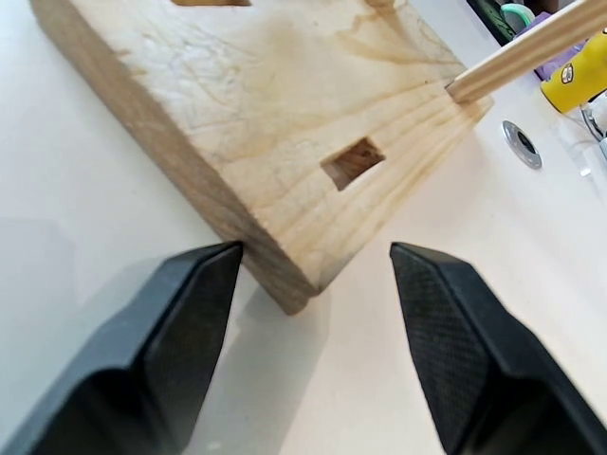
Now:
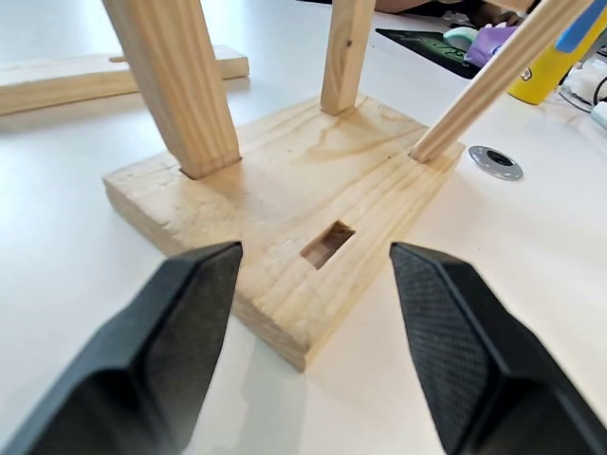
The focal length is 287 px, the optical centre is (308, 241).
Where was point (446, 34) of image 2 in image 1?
[504, 7]
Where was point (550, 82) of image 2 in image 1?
[582, 97]
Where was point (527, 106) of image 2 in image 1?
[552, 110]
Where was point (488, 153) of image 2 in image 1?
[518, 133]
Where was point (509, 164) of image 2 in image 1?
[533, 151]
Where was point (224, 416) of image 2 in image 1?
hidden
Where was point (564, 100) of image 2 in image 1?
[584, 120]
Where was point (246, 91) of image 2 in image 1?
out of view
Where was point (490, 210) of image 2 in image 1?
[508, 186]
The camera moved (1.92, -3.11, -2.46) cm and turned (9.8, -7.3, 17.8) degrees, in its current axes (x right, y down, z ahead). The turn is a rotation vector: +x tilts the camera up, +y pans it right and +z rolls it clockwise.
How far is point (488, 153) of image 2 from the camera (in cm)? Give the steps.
Same point in image 1: (518, 133)
Lens distortion: small
With the camera's turn undone = (518, 133) rotated by (-9.8, 7.3, -17.8) degrees = (523, 113)
Disparity in y = 113 - 153 = -40 px
Pixels from centre = 113 - 241 = -128 px
Depth = (focal length × move down - pixels from centre × move ahead) / disparity = (287 × (-3.11) - (-128) × (-2.46)) / (-40) = (-892.57 - 314.88) / (-40) = -1207.45 / (-40) = 30.2 cm
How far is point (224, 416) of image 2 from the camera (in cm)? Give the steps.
Same point in image 1: hidden, so can't triangulate
Depth by eye ≈ 11.0 cm
